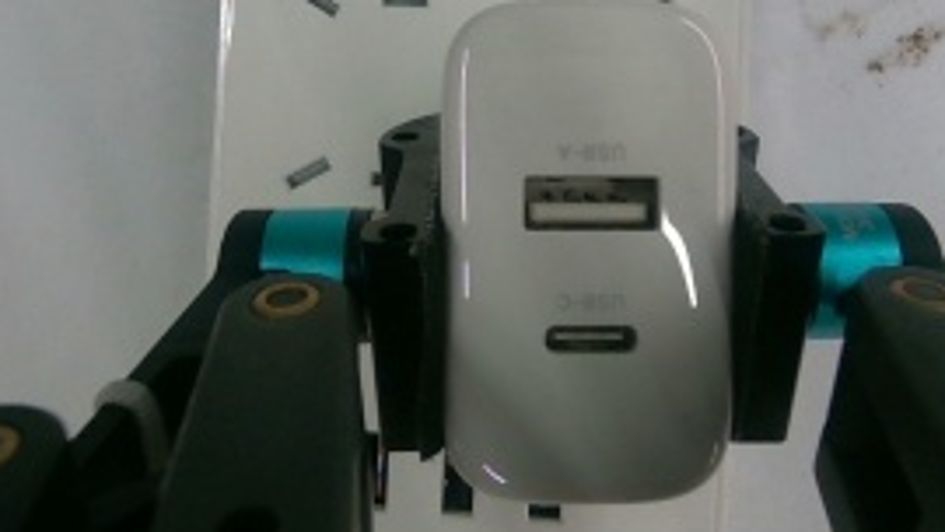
Can I get the width of the adapter near x=589, y=159? I need it in cm. Just the number.
Answer:
3.2
How long is the adapter near x=589, y=159 in reality? I need it in cm. Just the number.
Answer:
5.8
